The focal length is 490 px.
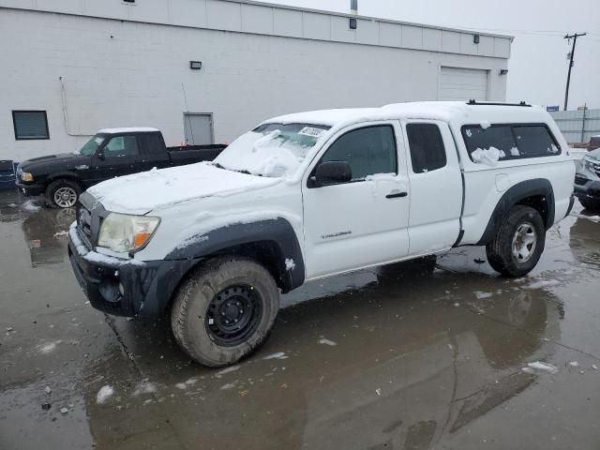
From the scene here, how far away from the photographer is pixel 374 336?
4344mm

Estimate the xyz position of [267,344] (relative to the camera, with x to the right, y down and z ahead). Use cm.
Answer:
(-28, 102, 422)

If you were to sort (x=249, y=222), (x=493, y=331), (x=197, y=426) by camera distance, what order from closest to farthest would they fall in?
1. (x=197, y=426)
2. (x=249, y=222)
3. (x=493, y=331)

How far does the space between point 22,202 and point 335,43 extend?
12.4 metres

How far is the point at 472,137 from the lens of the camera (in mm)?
5273

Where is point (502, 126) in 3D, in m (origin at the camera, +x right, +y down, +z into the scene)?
(2.30, -1.13, 5.60)

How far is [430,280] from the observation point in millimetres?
5820

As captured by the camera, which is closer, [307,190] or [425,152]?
[307,190]

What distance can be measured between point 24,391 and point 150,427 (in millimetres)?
1099

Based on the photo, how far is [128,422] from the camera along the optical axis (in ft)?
10.2

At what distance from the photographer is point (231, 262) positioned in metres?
3.70

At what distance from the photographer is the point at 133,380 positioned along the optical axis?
3.62 metres

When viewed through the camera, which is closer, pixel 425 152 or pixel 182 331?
pixel 182 331

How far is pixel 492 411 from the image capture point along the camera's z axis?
321 centimetres

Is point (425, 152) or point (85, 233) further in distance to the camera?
point (425, 152)

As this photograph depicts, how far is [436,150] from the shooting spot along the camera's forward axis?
193 inches

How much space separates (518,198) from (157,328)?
404cm

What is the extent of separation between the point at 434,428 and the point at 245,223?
6.18 feet

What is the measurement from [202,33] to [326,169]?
1398 centimetres

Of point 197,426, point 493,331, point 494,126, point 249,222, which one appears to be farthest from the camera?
point 494,126

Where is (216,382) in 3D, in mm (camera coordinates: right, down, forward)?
(-610, 1149, 3580)

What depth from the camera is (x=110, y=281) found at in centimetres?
349

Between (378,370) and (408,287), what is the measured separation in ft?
6.58
